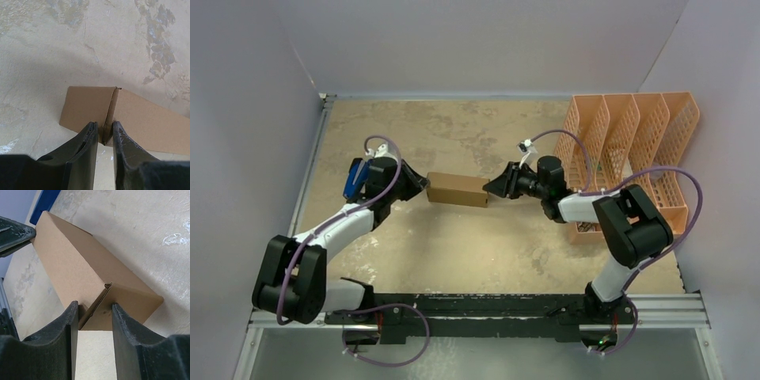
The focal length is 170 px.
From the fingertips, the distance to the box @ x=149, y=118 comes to 54 millimetres.
